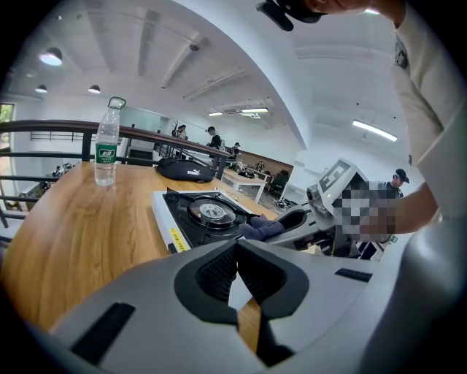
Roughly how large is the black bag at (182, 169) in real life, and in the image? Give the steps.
True size ≈ 36.4 cm
Edges: (156, 167), (211, 173)
Apparent size = √((211 - 156)² + (173 - 167)²) = 55 px
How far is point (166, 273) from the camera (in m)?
0.05
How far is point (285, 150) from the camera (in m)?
3.96
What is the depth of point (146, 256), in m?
0.17
